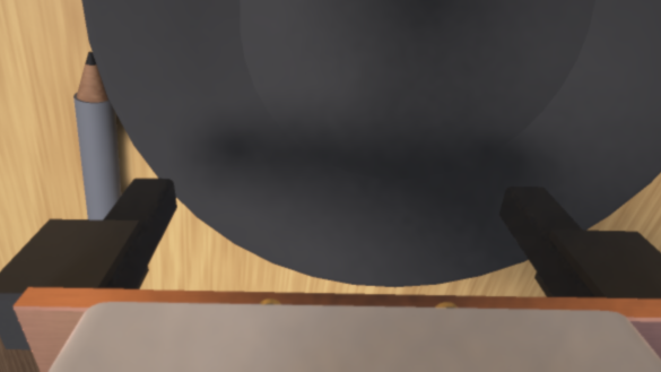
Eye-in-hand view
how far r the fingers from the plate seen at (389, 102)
7.6 cm.
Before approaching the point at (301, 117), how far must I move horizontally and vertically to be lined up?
Left 1.5 cm; up 0.1 cm.
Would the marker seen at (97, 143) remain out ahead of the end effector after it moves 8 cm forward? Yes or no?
No.
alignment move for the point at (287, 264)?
Left 2.2 cm; down 7.3 cm.
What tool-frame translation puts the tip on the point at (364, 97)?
Right 1.5 cm; up 1.0 cm; forward 7.1 cm.
